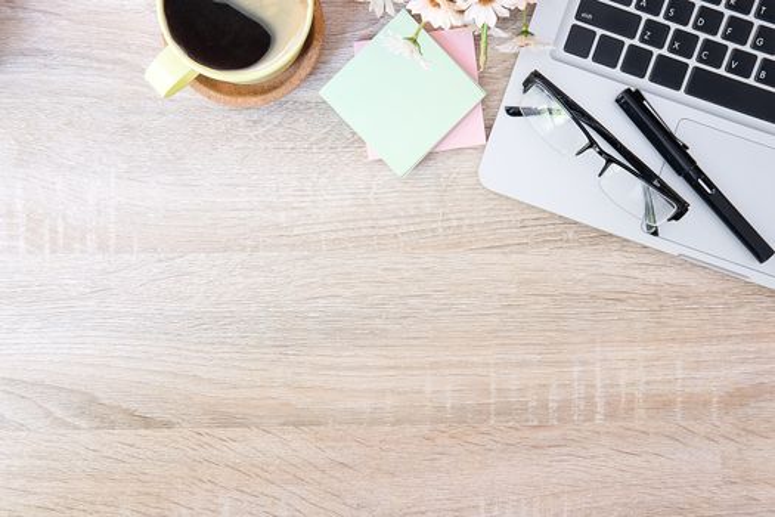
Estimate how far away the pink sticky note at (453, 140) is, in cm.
76.4
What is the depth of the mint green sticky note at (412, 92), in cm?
76.0
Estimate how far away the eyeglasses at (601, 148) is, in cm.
74.3
